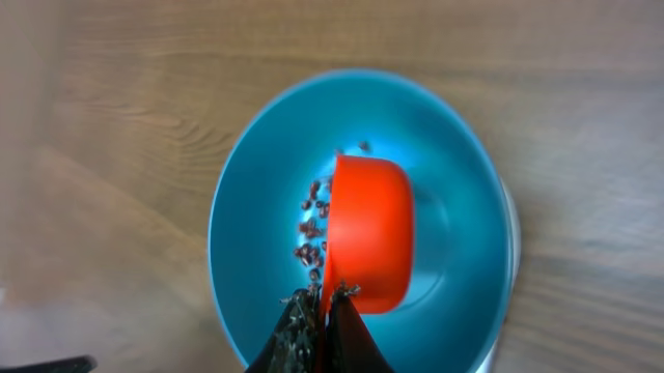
| camera range to point (x=302, y=126) | 0.21 m |
| camera-to-point (x=16, y=163) distance | 0.68 m |
| dist point (x=16, y=163) to point (x=98, y=164) | 0.31 m |
| point (x=38, y=267) observed depth | 0.60 m |
| sensor-to-point (x=98, y=164) distance | 0.53 m |
